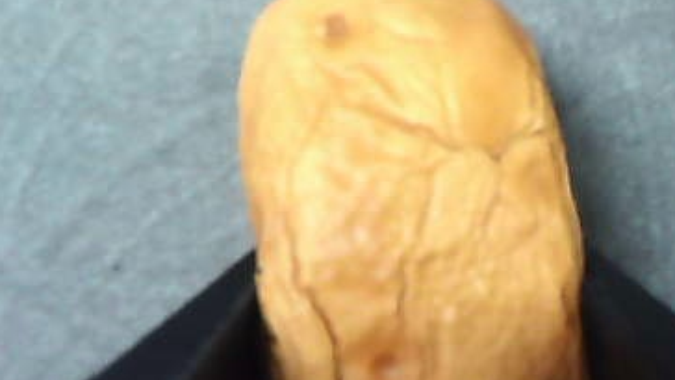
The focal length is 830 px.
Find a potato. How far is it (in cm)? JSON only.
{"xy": [394, 115], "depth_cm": 10.4}
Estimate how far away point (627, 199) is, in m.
0.15
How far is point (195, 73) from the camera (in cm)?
15.8
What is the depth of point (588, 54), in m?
0.16
